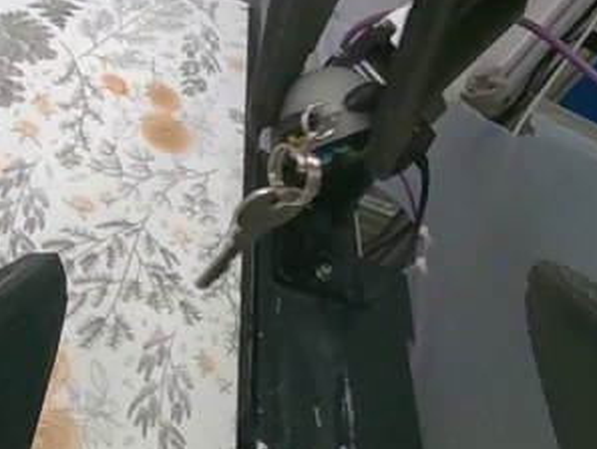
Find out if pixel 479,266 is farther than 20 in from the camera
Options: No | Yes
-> Yes
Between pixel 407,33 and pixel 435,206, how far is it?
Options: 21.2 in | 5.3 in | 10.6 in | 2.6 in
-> 21.2 in
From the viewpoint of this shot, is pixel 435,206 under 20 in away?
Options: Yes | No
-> No
